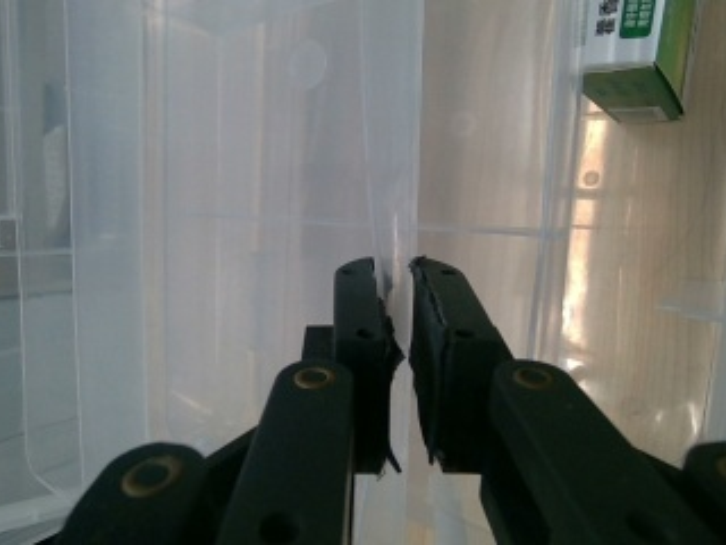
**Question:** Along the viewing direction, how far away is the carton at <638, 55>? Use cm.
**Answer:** 14.5

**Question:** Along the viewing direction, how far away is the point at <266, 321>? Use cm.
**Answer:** 21.3

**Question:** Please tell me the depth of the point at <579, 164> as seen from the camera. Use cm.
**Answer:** 24.6

